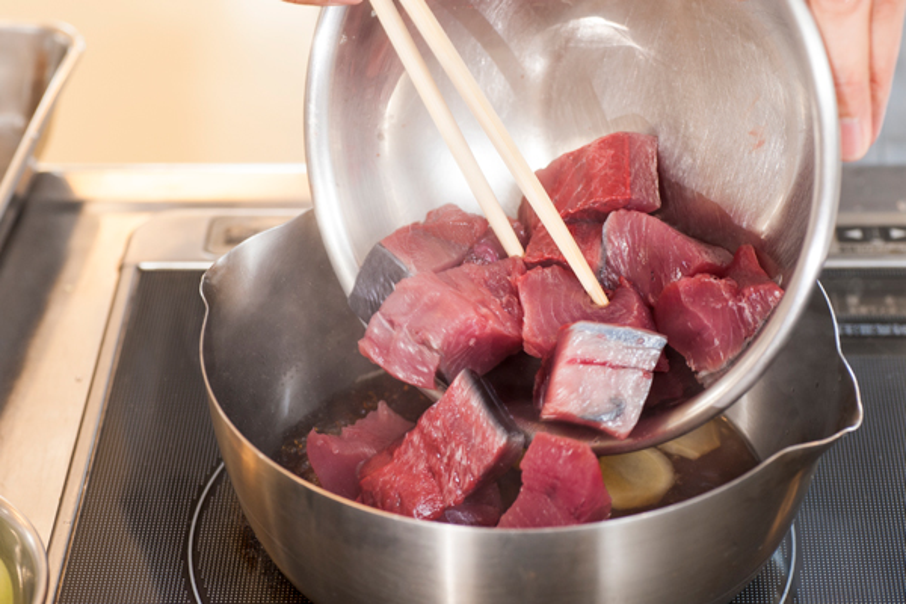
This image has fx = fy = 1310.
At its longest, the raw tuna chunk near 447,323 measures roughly 0.050 metres.
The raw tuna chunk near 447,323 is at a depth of 0.397 metres.
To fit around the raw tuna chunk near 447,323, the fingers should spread 0.034 metres.
